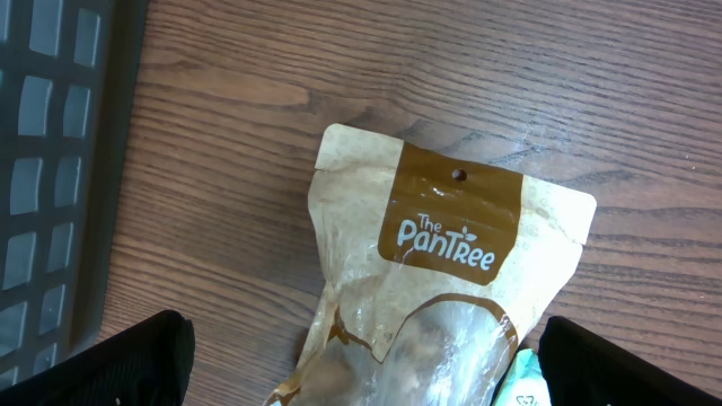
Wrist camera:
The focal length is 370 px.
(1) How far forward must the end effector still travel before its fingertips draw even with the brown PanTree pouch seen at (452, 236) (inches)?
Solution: roughly 3.4 inches
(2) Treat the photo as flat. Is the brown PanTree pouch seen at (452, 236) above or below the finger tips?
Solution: above
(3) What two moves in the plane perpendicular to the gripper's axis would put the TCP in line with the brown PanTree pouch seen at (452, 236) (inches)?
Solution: right: 1.8 inches; down: 0.9 inches
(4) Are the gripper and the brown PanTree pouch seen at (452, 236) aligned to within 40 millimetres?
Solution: no
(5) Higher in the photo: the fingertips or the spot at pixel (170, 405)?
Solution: the fingertips
